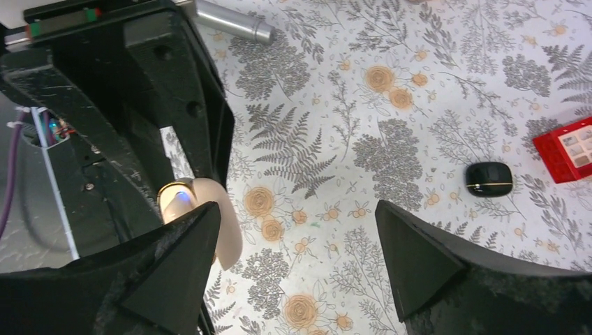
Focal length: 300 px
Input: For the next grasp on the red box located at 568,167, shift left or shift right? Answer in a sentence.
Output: I'm going with right.
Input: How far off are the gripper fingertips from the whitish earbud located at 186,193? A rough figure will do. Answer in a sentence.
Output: Distance is 64 mm.
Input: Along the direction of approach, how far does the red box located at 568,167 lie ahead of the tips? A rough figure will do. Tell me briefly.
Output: About 149 mm, forward only.
